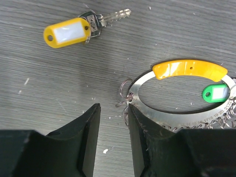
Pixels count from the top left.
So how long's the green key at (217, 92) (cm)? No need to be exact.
3 cm
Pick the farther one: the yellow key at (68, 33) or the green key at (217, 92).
the green key
